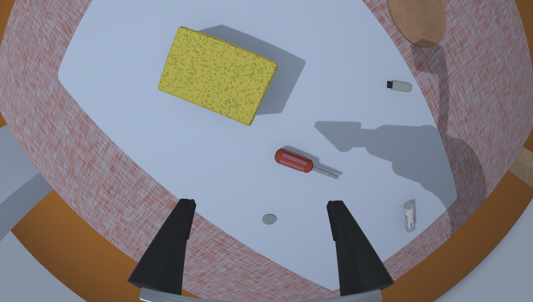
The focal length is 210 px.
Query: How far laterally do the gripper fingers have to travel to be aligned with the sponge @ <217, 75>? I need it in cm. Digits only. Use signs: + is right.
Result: -3.8
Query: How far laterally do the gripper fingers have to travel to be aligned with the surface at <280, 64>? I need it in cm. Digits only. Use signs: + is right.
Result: 1.8
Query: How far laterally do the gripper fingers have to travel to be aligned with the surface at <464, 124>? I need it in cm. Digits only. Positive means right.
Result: 32.3
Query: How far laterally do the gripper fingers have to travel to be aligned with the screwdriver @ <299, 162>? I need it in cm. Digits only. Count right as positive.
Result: 4.0
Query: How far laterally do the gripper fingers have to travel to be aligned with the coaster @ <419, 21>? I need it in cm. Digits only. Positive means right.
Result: 19.0
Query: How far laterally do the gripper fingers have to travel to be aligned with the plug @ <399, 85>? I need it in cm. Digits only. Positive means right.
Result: 16.0
